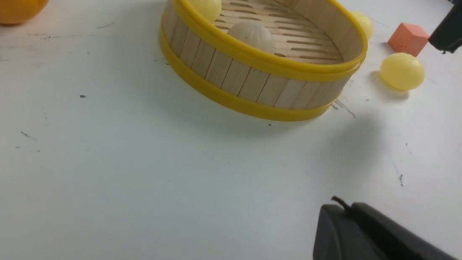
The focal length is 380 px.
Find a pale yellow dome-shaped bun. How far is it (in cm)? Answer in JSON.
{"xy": [401, 68], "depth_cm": 48.0}
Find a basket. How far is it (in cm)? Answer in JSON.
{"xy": [283, 86], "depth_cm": 35.3}
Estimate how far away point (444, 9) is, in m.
0.808
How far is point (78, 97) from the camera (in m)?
0.327
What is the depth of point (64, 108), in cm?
31.4
